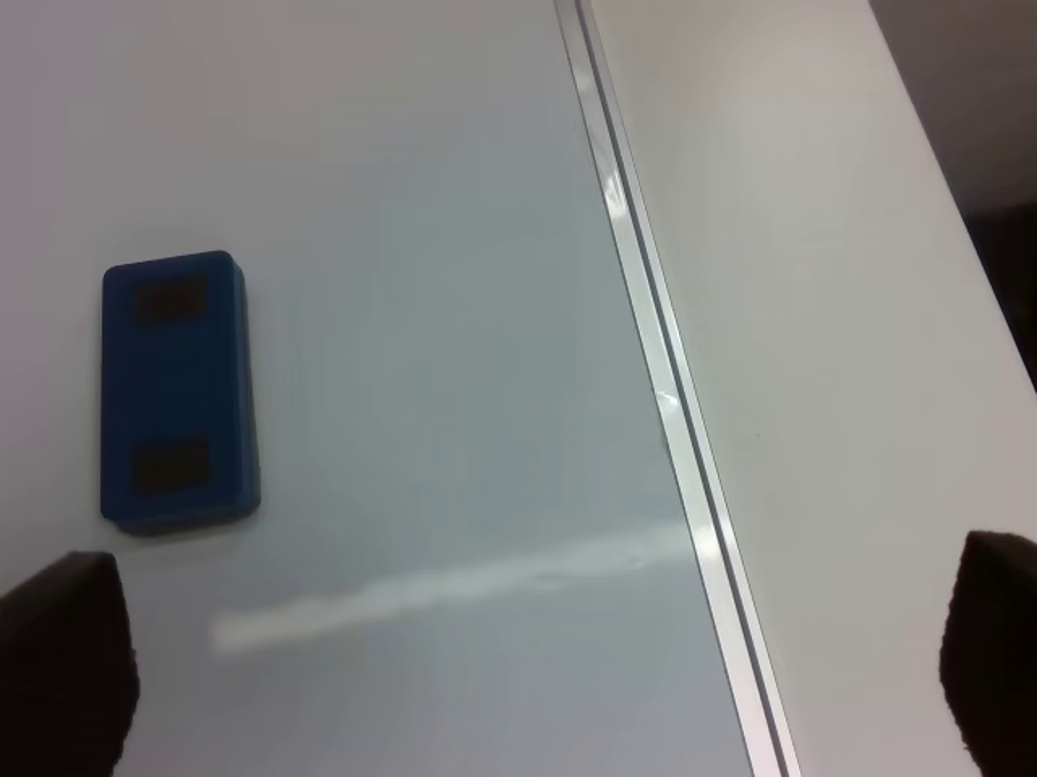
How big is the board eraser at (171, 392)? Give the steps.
Actual size: about 11.6 cm
Edge pixels: (161, 259), (183, 528)
Size in the image = sqrt((183 - 161)^2 + (528 - 259)^2) = 270 px
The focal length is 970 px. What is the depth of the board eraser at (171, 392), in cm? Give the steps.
Depth = focal length * actual size / size in the image = 970 * 11.6 / 270 = 41.7 cm
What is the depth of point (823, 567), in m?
0.380
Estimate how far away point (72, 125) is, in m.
0.483
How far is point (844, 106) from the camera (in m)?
0.473
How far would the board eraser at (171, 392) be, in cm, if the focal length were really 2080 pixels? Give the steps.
Depth = focal length * actual size / size in the image = 2080 * 11.6 / 270 = 89.4 cm
